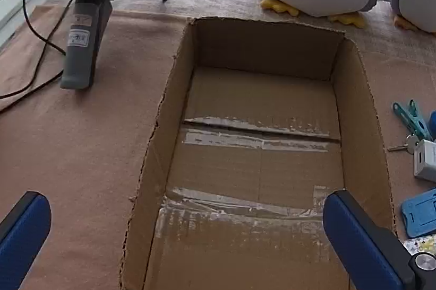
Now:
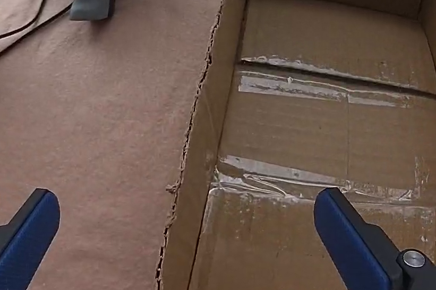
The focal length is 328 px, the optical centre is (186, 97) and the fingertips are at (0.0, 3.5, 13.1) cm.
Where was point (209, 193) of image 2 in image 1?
[159, 211]
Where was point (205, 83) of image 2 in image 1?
[153, 139]
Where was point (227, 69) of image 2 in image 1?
[173, 128]
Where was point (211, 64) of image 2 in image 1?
[158, 126]
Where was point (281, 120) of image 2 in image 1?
[212, 162]
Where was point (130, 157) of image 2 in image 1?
[106, 188]
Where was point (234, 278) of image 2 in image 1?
[177, 266]
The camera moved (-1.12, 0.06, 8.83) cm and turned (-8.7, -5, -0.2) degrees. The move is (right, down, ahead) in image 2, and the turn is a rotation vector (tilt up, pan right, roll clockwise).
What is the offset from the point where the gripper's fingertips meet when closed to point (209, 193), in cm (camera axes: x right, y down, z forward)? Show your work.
Match in image 1: (159, 211)
Lens distortion: too large to triangulate
Estimated depth: about 16.7 cm
Right of the camera = (x - centre x) * depth / focal length = (209 - 186) * 16.7 / 328 = 1.2 cm
Down from the camera = (y - centre y) * depth / focal length = (193 - 97) * 16.7 / 328 = 4.9 cm
From the fingertips = (right, down, depth) - fingertips = (1.2, 4.9, 16.7) - (0.0, 3.5, 13.1) = (1.2, 1.4, 3.6) cm
Between the fingers? no
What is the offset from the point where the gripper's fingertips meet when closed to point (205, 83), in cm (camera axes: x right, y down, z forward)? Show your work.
Match in image 1: (153, 139)
Lens distortion: small
Corrected for the turn = (153, 139) rotated by (8.7, 5, 0.2) degrees = (182, 89)
Shift in x = 182 - 205 = -23 px
Pixels from centre = 182 - 186 = -4 px
Depth = (focal length * move right - pixels from centre * move ahead) / shift = (328 * (-1.12) - (-4) * 8.83) / (-23) = (-367.36 - (-35.32)) / (-23) = -332.04 / (-23) = 14.4 cm
Right of the camera = (x - centre x) * depth / focal length = (205 - 186) * 14.4 / 328 = 0.8 cm
Down from the camera = (y - centre y) * depth / focal length = (83 - 97) * 14.4 / 328 = -0.6 cm
From the fingertips = (right, down, depth) - fingertips = (0.8, -0.6, 14.4) - (0.0, 3.5, 13.1) = (0.8, -4.1, 1.3) cm
Between the fingers? no
